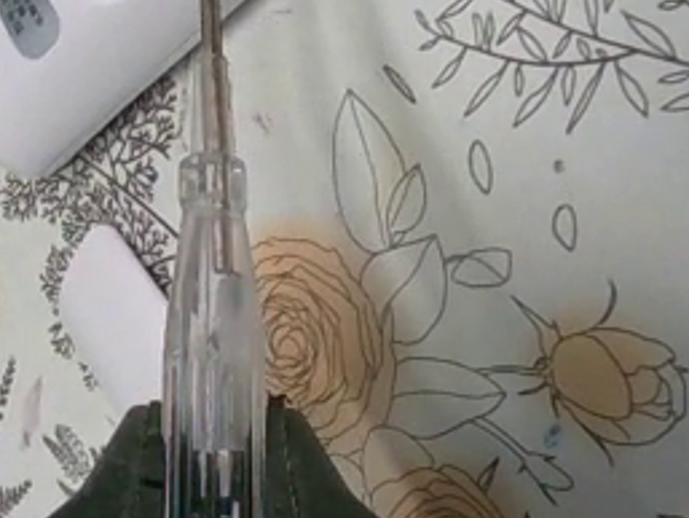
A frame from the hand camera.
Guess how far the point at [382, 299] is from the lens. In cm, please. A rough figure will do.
Depth: 17 centimetres.
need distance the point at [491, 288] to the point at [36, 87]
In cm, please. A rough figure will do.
9 centimetres or so.
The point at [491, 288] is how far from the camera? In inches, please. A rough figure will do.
6 inches, roughly.
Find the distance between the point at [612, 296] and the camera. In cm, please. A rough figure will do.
About 14 centimetres from the camera.
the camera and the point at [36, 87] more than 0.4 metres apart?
no
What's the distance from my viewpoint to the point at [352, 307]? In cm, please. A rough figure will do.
That's 17 centimetres.
